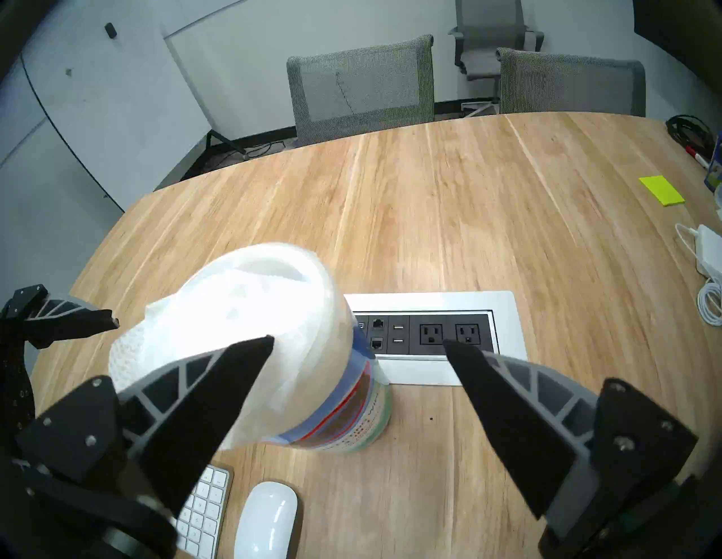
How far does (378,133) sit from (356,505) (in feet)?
2.399

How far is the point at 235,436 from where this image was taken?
10.5 cm

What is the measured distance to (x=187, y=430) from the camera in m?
0.062

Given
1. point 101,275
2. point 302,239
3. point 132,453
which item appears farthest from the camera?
point 101,275

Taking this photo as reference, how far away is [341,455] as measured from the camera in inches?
10.57

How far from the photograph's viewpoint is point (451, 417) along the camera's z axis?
26.8 centimetres

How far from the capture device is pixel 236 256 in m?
0.160

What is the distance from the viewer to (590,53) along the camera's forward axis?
1.394 metres

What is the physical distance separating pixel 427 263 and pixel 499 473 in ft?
0.879

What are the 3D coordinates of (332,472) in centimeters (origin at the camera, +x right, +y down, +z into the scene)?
(-2.5, 20.6, 25.9)

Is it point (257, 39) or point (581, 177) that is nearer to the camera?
point (581, 177)

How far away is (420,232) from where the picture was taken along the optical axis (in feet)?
1.430

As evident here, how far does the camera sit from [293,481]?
26.0cm

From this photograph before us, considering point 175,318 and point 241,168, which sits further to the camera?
point 241,168

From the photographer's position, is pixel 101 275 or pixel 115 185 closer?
pixel 101 275

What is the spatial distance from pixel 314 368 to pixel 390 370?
212 millimetres

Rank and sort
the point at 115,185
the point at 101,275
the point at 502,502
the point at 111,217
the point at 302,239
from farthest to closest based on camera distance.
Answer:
1. the point at 111,217
2. the point at 115,185
3. the point at 101,275
4. the point at 302,239
5. the point at 502,502

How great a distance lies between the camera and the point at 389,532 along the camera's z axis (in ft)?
0.708

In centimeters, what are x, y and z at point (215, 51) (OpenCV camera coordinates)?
(-113.1, -176.8, 187.0)

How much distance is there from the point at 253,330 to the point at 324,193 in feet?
1.558

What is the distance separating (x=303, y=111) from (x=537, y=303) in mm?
879

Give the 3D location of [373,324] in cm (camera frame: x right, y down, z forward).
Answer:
(2.1, 6.6, 35.3)

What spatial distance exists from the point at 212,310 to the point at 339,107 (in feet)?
2.807
